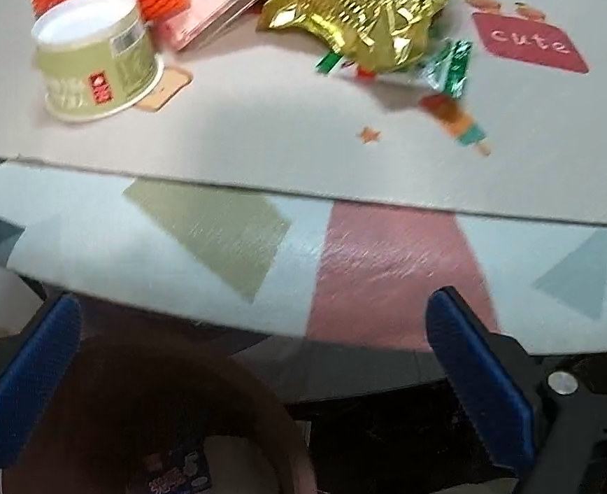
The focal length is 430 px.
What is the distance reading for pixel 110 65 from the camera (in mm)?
214

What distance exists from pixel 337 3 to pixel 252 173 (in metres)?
0.13

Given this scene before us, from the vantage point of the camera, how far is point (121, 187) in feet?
0.67

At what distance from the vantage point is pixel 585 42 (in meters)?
0.29

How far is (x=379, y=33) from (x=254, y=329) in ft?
0.57

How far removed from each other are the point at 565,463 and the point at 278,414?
0.26m

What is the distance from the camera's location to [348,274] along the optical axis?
183 millimetres

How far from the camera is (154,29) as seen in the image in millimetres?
286

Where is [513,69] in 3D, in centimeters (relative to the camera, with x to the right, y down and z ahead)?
(15.0, -11.5, 25.6)

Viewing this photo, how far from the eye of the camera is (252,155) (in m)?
0.21

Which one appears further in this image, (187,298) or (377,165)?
(377,165)

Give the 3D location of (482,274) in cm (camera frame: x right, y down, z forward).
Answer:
(7.9, 1.4, 17.9)

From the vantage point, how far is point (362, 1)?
23.0cm

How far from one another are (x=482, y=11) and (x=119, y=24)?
292mm

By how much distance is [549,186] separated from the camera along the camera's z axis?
200 millimetres

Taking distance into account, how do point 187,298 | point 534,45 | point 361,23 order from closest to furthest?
point 187,298 < point 361,23 < point 534,45

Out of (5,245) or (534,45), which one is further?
(534,45)

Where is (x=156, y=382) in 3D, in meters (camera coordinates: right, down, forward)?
(-0.139, 0.138, 0.394)

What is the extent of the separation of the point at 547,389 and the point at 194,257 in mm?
152

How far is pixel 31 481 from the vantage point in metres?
0.30

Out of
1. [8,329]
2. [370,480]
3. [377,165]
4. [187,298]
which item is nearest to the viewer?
[187,298]

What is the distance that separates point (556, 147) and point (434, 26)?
0.462 feet

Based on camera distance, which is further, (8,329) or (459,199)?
(8,329)
